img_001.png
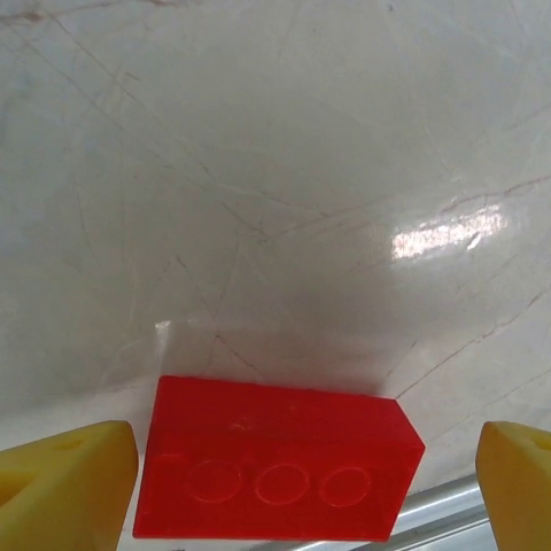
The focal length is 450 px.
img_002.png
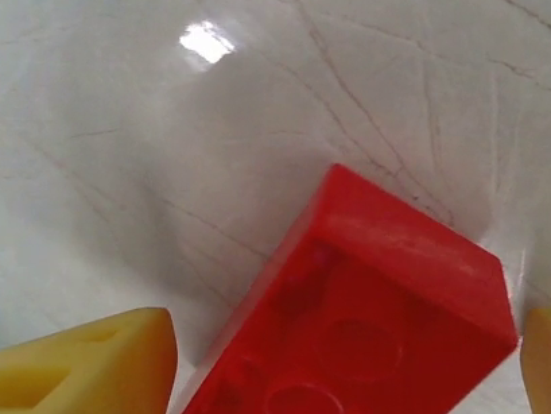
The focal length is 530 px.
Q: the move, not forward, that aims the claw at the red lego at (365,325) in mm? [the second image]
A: 2 mm right; 17 mm up
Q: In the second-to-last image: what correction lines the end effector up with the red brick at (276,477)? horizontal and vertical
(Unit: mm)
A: 7 mm left; 14 mm down
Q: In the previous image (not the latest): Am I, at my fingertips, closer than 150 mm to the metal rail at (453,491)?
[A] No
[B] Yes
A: B
